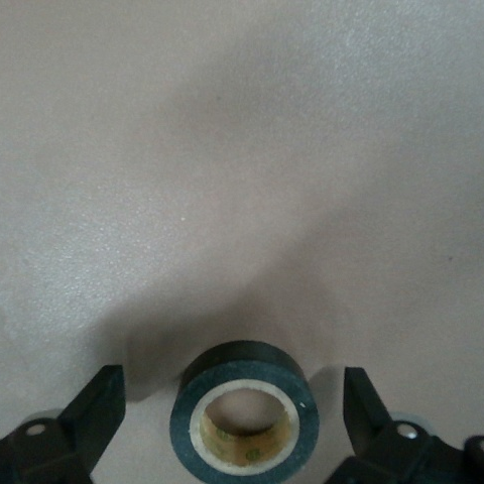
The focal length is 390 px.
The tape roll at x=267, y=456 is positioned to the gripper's right.
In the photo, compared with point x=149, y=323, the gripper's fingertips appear lower.
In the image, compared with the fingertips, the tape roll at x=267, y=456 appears lower.
